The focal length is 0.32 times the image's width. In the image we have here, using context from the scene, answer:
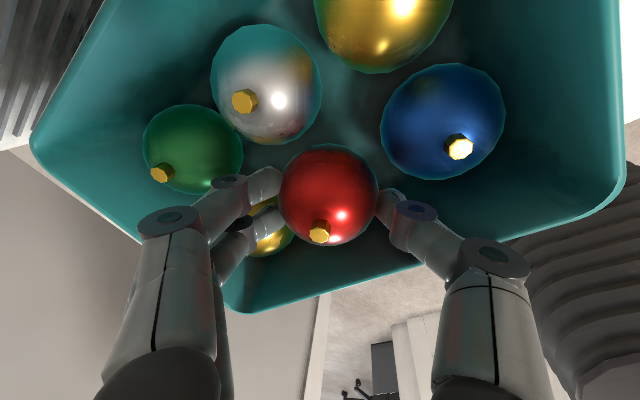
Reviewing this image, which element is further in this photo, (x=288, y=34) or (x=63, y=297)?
(x=63, y=297)

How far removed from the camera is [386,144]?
124 mm

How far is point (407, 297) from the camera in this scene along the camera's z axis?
4.818 ft

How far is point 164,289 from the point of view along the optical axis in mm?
48

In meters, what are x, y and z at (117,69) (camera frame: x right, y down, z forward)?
(-0.089, -0.057, 0.099)

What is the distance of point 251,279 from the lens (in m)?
0.19

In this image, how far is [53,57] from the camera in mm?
111

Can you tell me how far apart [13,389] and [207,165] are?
0.48m

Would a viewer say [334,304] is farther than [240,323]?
Yes

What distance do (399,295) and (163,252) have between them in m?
1.64

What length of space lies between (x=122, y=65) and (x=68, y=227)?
1.681ft

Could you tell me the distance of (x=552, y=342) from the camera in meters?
0.35

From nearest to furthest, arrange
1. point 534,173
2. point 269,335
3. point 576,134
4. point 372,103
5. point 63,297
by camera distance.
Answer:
point 576,134
point 534,173
point 372,103
point 63,297
point 269,335

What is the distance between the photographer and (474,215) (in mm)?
116

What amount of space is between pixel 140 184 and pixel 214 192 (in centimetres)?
9.6

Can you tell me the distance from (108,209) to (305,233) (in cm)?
11.7

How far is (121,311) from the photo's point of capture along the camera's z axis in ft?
1.40

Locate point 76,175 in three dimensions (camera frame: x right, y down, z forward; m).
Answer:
(-0.135, -0.014, 0.124)

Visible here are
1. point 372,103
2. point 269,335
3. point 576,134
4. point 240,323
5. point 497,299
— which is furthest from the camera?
point 269,335

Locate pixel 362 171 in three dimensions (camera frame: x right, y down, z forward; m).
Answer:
(0.021, -0.014, 0.112)

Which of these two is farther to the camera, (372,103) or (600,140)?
(372,103)

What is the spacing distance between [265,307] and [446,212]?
13.6 cm

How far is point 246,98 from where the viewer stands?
0.10 meters
